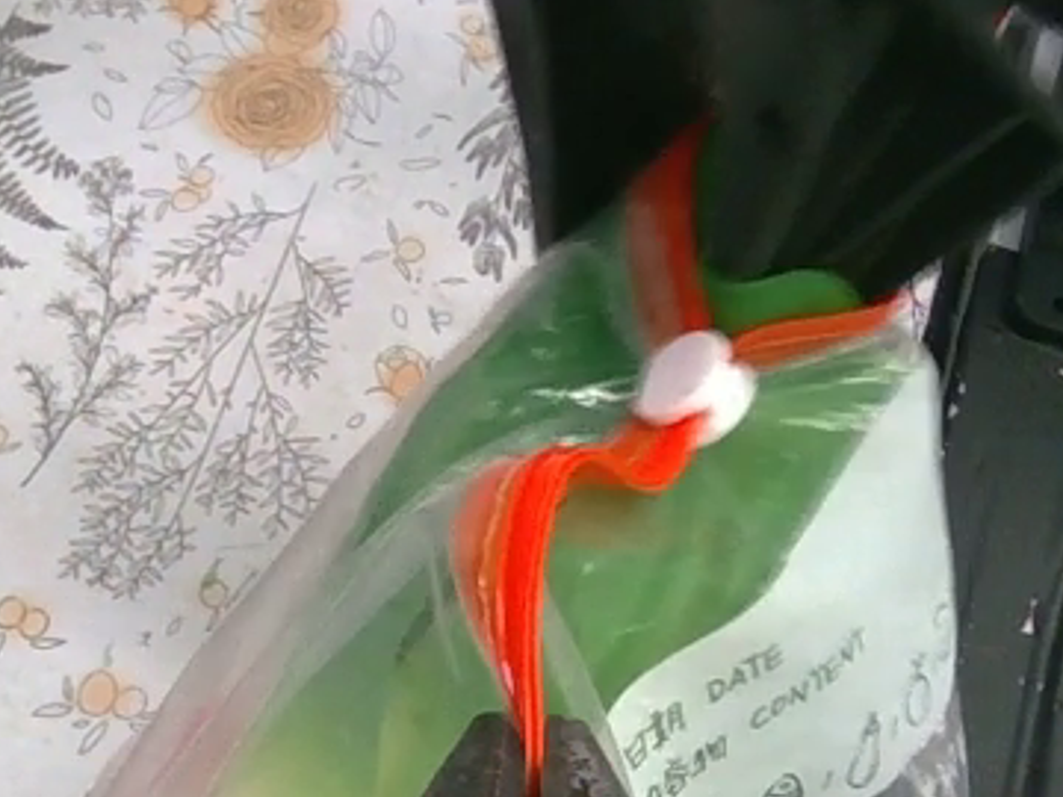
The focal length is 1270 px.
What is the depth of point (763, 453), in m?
0.19
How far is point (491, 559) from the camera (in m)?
0.15
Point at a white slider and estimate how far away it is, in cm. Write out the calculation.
Location: (695, 382)
Edge pixels: (647, 362), (747, 406)
Apparent size = sqrt((747 - 647)**2 + (406 - 362)**2) = 109 px
True size ~ 1.6 cm
Distance = focal length * true size / apparent size = 1270 * 1.6 / 109 = 18.6 cm
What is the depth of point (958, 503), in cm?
39.1
